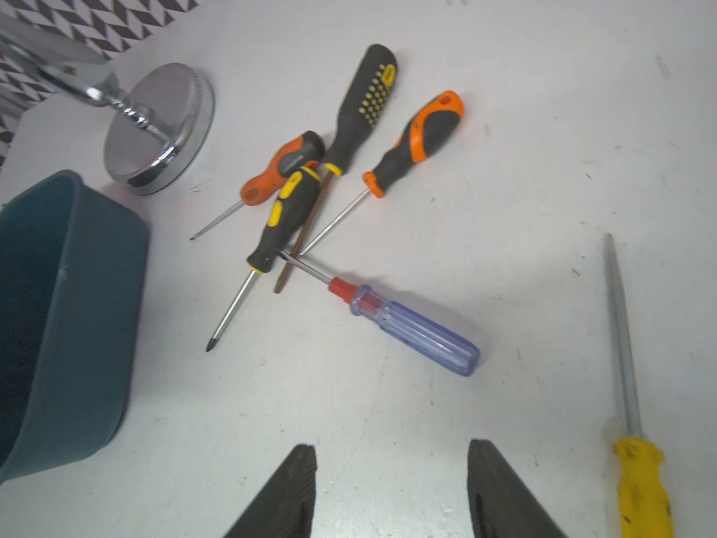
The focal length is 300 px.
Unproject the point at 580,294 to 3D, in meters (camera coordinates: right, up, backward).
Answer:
(0.115, -0.012, -0.151)

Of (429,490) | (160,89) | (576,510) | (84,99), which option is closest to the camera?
(576,510)

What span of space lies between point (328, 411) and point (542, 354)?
0.420 ft

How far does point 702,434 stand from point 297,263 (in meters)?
0.226

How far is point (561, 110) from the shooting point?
182mm

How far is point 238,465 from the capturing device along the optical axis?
8.02 inches

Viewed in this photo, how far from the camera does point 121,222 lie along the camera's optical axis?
290 mm

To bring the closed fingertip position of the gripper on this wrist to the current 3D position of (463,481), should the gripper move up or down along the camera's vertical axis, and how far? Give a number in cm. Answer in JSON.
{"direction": "down", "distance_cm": 4.6}

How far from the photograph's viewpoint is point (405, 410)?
169 mm

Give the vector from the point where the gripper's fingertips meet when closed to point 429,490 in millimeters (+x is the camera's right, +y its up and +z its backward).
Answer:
(33, -55, -60)

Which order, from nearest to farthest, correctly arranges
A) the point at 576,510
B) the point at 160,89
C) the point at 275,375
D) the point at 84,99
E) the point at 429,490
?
1. the point at 576,510
2. the point at 429,490
3. the point at 275,375
4. the point at 84,99
5. the point at 160,89

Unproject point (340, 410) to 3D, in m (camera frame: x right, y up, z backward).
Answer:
(-0.010, -0.083, -0.185)

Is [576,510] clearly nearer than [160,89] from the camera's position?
Yes

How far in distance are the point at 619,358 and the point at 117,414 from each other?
0.351 metres

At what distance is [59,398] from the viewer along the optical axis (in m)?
0.219

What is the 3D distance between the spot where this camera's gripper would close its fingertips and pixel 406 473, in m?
0.087

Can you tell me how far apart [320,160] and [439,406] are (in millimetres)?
183

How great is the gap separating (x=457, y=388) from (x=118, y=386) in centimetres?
27.3

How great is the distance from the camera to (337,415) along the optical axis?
0.608 ft

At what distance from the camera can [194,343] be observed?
251mm

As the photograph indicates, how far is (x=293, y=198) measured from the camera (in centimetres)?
22.3

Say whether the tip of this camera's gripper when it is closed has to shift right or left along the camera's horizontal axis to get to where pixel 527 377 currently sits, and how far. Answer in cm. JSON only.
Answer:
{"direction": "right", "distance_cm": 8.3}

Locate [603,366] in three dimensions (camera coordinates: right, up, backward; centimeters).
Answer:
(11.8, -4.4, -13.8)

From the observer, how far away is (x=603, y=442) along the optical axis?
130mm

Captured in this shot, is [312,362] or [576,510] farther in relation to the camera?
[312,362]

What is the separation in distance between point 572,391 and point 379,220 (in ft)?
0.471
